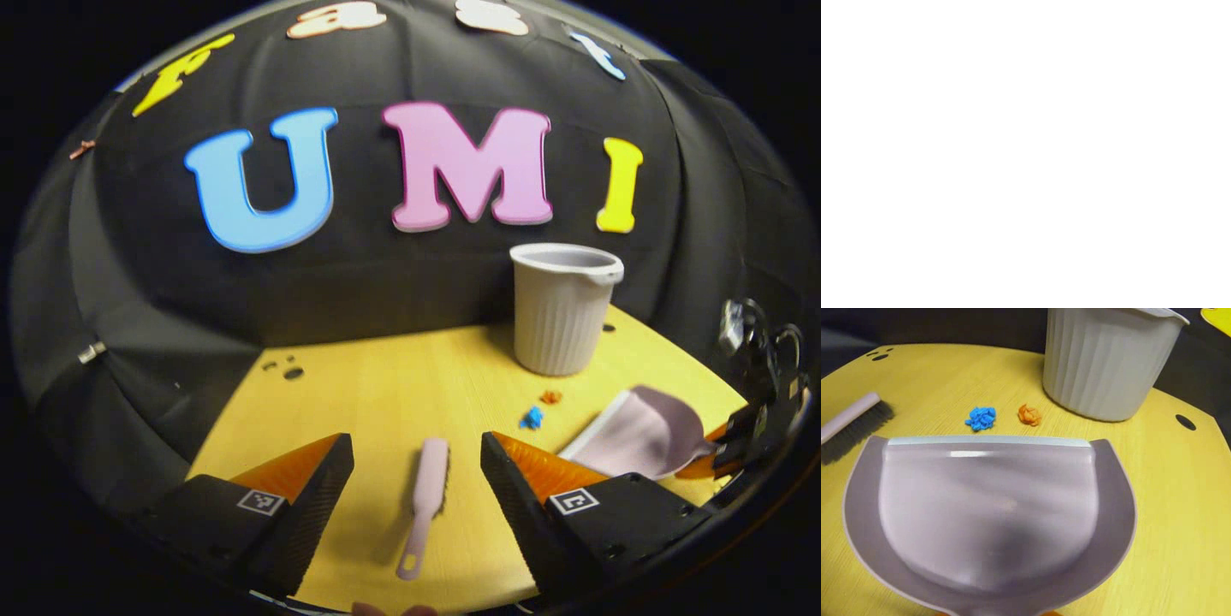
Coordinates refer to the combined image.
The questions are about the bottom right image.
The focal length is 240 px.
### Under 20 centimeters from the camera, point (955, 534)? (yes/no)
yes

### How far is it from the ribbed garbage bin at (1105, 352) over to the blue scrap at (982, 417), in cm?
about 21.0 centimeters

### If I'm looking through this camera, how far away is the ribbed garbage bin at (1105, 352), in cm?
about 28.1 centimeters

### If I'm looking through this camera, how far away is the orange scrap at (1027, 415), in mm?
about 357 millimeters

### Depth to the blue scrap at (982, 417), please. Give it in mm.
about 341 millimeters

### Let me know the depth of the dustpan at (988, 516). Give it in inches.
about 6.8 inches

